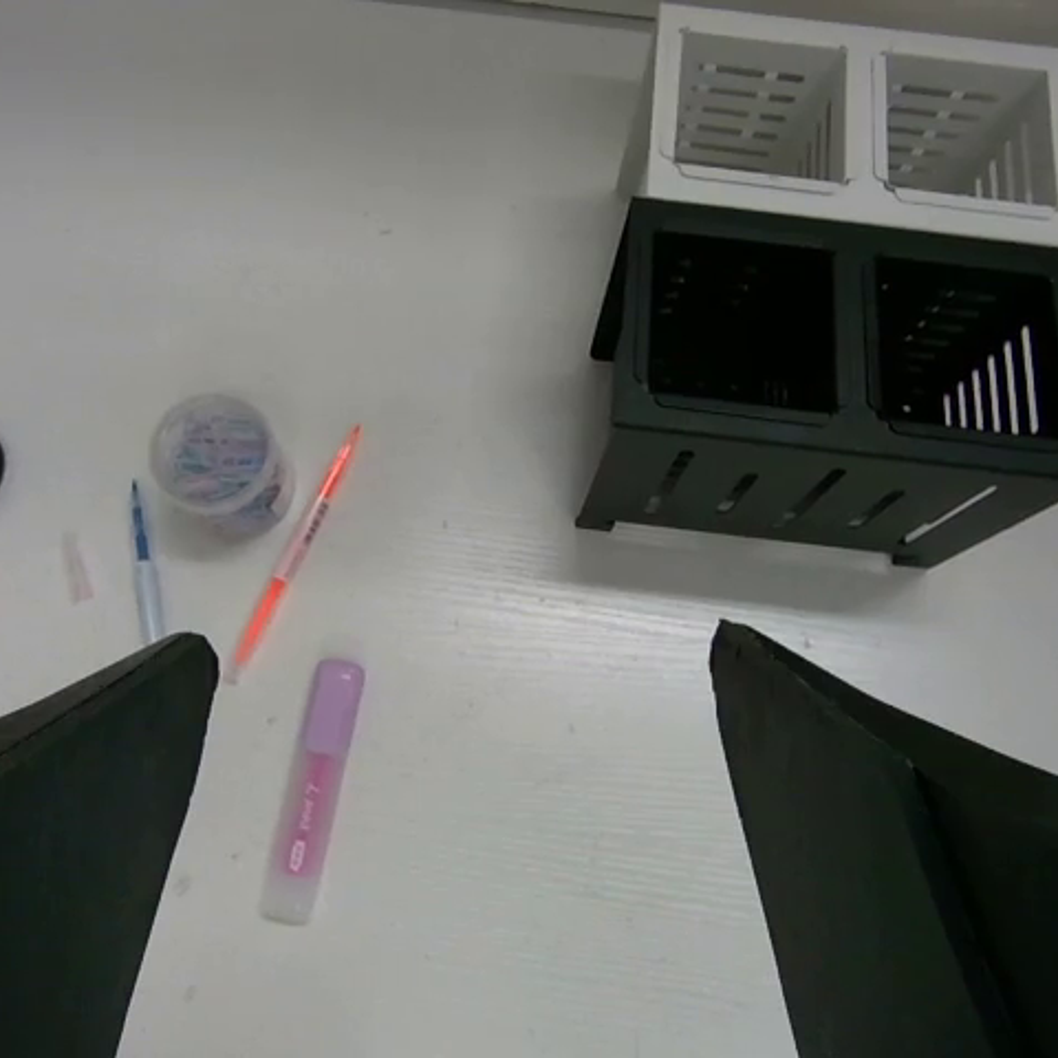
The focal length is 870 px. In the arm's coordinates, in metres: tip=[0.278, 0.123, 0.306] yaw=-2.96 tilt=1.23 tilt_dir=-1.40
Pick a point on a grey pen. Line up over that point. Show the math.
Grey pen: pixel (146, 563)
Spot straight below the gripper: (470, 782)
Gap right in the picture ≈ -0.163 m
Gap up in the picture ≈ 0.106 m
Picture right, in the arm's axes = (cos(yaw), sin(yaw)) = (cos(-2.96), sin(-2.96)) = (-0.984, -0.181)
Picture up, in the arm's axes = (-sin(yaw), cos(yaw)) = (0.181, -0.984)
Move = gap right × picture right + gap up × picture up = -0.163 × (-0.984, -0.181) + 0.106 × (0.181, -0.984) = (0.180, -0.075) m
New position = tip + move = (0.278, 0.123) + (0.180, -0.075) = (0.458, 0.048) m
Distance to move = √(0.180² + (-0.075)²) = 0.195 m
Lined up already (within 0.02 m)? 0.195 ≥ 0.02, so no
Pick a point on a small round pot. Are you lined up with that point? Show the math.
Small round pot: pixel (219, 461)
Spot straight below the gripper: (470, 782)
Gap right in the picture ≈ -0.119 m
Gap up in the picture ≈ 0.144 m
Picture right, in the arm's axes = (cos(yaw), sin(yaw)) = (cos(-2.96), sin(-2.96)) = (-0.984, -0.181)
Picture up, in the arm's axes = (-sin(yaw), cos(yaw)) = (0.181, -0.984)
Move = gap right × picture right + gap up × picture up = -0.119 × (-0.984, -0.181) + 0.144 × (0.181, -0.984) = (0.143, -0.120) m
New position = tip + move = (0.278, 0.123) + (0.143, -0.120) = (0.421, 0.003) m
Distance to move = √(0.143² + (-0.120)²) = 0.187 m
Lined up (within 0.02 m)? 0.187 ≥ 0.02, so no
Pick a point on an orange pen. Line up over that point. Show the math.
Orange pen: pixel (294, 549)
Spot straight below the gripper: (470, 782)
Gap right in the picture ≈ -0.090 m
Gap up in the picture ≈ 0.114 m
Picture right, in the arm's axes = (cos(yaw), sin(yaw)) = (cos(-2.96), sin(-2.96)) = (-0.984, -0.181)
Picture up, in the arm's axes = (-sin(yaw), cos(yaw)) = (0.181, -0.984)
Move = gap right × picture right + gap up × picture up = -0.090 × (-0.984, -0.181) + 0.114 × (0.181, -0.984) = (0.109, -0.096) m
New position = tip + move = (0.278, 0.123) + (0.109, -0.096) = (0.387, 0.027) m
Distance to move = √(0.109² + (-0.096)²) = 0.145 m
Lined up already (within 0.02 m)? 0.145 ≥ 0.02, so no
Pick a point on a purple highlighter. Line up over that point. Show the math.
Purple highlighter: pixel (314, 790)
Spot straight below the gripper: (470, 782)
Gap right in the picture ≈ -0.073 m
Gap up in the picture ≈ -0.004 m
Picture right, in the arm's axes = (cos(yaw), sin(yaw)) = (cos(-2.96), sin(-2.96)) = (-0.984, -0.181)
Picture up, in the arm's axes = (-sin(yaw), cos(yaw)) = (0.181, -0.984)
Move = gap right × picture right + gap up × picture up = -0.073 × (-0.984, -0.181) + (-0.004) × (0.181, -0.984) = (0.071, 0.017) m
New position = tip + move = (0.278, 0.123) + (0.071, 0.017) = (0.349, 0.140) m
Distance to move = √(0.071² + 0.017²) = 0.073 m
Lined up already (within 0.02 m)? 0.073 ≥ 0.02, so no
